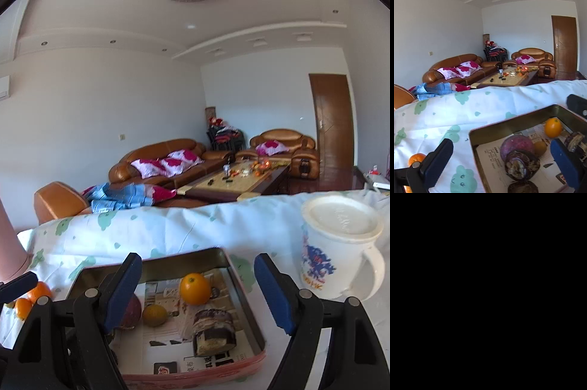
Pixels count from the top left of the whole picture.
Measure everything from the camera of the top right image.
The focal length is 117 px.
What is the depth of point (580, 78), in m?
3.100
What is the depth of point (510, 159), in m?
0.129
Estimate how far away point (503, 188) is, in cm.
13.8
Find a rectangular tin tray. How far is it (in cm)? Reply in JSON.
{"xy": [514, 121], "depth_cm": 21.9}
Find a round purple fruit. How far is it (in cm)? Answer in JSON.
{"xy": [516, 144], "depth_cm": 15.4}
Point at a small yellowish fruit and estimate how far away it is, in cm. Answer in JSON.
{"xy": [540, 147], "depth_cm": 17.7}
